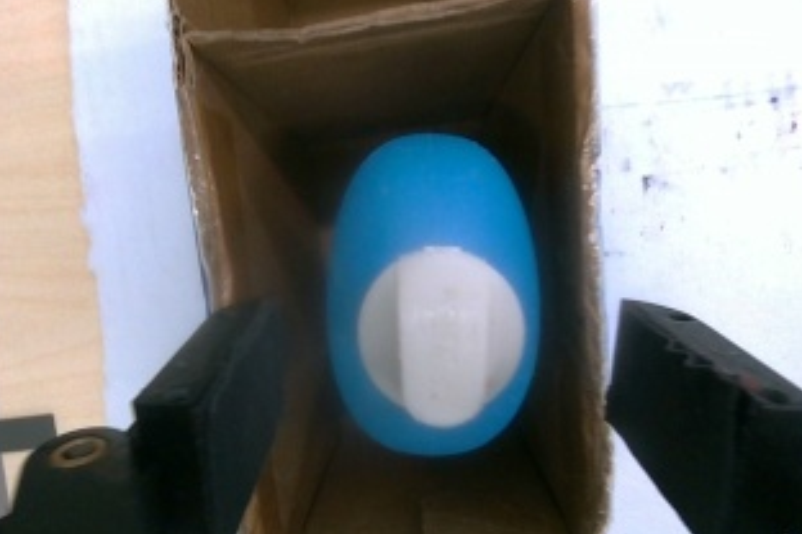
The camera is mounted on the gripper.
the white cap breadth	32 mm.
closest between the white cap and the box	The white cap.
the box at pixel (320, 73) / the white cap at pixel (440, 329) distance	104 mm.
